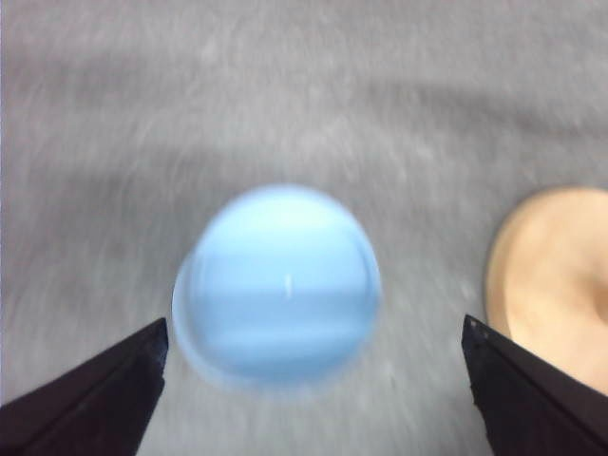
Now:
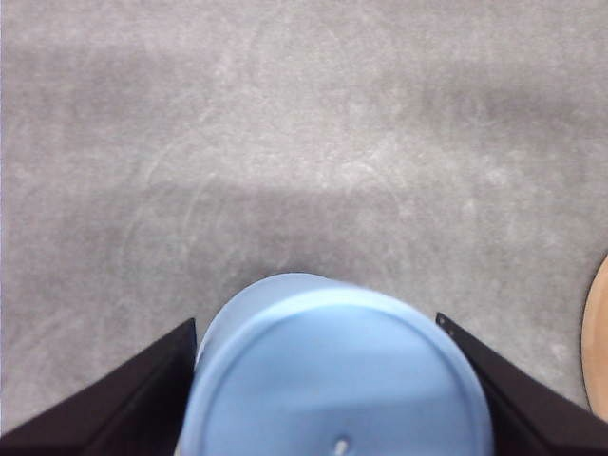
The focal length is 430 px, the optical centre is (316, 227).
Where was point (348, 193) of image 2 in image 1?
[306, 157]
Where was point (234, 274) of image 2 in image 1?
[211, 216]
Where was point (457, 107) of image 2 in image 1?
[396, 96]
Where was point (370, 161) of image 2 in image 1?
[325, 134]
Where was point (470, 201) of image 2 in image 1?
[403, 171]
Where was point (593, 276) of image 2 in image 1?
[495, 234]
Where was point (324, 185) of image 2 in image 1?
[287, 151]
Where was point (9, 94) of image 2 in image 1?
[29, 62]
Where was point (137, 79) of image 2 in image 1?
[136, 56]
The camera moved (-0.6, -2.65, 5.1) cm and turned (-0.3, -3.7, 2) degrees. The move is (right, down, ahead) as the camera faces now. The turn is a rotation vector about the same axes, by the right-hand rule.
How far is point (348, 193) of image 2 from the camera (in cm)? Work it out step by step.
Same point in image 1: (306, 157)
Lens distortion: small
Without the rotation = (306, 157) rotated by (0.3, 3.7, -2) degrees = (331, 155)
Parallax in y = 155 - 193 = -38 px
Pixels from centre = 155 - 227 = -72 px
Depth = (focal length * move down - pixels from centre * move ahead) / parallax = (430 * (-2.65) - (-72) * 5.1) / (-38) = (-1139.5 - (-367.2)) / (-38) = -772.3 / (-38) = 20.3 cm
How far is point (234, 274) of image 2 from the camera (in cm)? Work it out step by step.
Same point in image 1: (211, 216)
Lens distortion: small
Without the rotation = (211, 216) rotated by (0.3, 3.7, -2) degrees = (240, 217)
Parallax in y = 217 - 274 = -57 px
Pixels from centre = 217 - 227 = -10 px
Depth = (focal length * move down - pixels from centre * move ahead) / parallax = (430 * (-2.65) - (-10) * 5.1) / (-57) = (-1139.5 - (-51)) / (-57) = -1088.5 / (-57) = 19.1 cm
